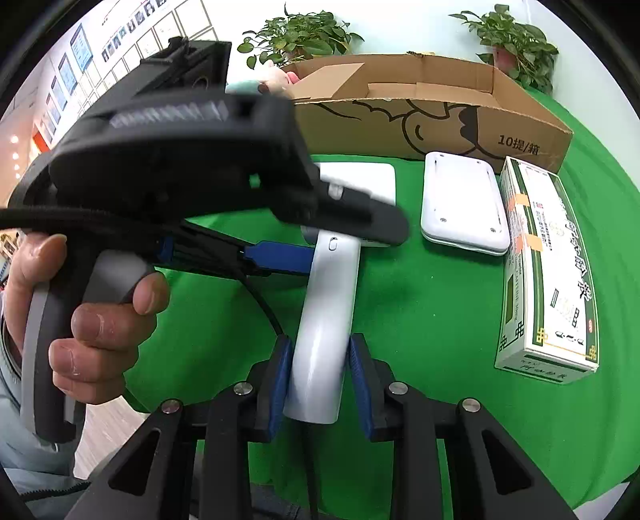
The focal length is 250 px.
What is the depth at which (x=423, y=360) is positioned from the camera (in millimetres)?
125

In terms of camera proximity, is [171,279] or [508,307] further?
[171,279]

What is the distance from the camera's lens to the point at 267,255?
148mm

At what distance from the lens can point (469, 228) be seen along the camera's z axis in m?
0.139

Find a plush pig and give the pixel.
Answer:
(276, 80)

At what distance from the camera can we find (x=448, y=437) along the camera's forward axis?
2.52 inches

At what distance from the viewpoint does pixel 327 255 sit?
13.3cm

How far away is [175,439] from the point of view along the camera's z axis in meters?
0.049

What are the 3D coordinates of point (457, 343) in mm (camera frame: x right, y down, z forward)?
(80, 40, 125)

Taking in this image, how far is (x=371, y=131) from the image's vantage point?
207mm

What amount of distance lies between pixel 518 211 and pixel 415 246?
81 millimetres

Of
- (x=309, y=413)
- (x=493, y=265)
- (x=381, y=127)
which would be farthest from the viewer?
(x=381, y=127)

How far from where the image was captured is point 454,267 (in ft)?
0.491

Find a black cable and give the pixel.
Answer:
[263,303]

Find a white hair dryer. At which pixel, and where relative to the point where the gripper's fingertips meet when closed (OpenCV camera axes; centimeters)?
[326,320], offset (0.2, -1.6, -1.3)

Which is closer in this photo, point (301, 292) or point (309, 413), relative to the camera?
point (309, 413)

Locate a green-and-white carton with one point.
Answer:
(548, 272)

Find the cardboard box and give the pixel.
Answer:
(420,116)

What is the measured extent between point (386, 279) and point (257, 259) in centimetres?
8.3

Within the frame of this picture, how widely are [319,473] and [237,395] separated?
0.267 feet

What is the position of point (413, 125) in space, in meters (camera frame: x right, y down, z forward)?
(0.085, -0.139, 0.184)

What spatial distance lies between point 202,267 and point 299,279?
6.9cm
